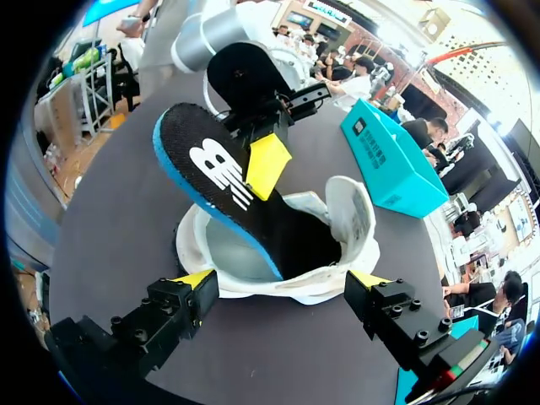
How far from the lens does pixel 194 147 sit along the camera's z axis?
0.07 metres

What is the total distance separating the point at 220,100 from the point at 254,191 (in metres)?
0.44

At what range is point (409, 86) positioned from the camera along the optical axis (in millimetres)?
3704

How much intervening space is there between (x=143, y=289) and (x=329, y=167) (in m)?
0.44

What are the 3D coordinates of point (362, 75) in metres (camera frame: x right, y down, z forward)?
(0.978, -1.615, 1.562)

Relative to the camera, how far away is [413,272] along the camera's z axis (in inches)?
13.67

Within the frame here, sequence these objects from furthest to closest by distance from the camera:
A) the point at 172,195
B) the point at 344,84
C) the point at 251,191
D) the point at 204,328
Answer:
the point at 344,84, the point at 172,195, the point at 204,328, the point at 251,191

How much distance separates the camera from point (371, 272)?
0.966ft

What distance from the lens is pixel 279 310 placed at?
207mm

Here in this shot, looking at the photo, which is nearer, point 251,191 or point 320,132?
point 251,191

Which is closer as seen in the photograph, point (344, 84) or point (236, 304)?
point (236, 304)

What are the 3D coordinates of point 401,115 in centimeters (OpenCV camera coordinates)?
(201.9, -157.1, 221.8)

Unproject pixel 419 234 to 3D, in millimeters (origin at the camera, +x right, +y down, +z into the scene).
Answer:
(451, 87, 451)

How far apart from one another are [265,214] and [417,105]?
6422mm

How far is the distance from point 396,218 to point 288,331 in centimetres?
41.5

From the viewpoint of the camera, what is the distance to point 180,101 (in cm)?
35.2

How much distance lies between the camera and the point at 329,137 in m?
0.51

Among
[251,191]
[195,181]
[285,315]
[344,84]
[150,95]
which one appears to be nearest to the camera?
[195,181]

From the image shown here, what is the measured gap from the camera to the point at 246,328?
179mm

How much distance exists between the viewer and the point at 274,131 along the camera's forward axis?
117mm

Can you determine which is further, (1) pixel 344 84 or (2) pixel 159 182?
(1) pixel 344 84

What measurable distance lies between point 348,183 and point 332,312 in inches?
7.91

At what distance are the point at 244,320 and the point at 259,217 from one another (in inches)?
6.21
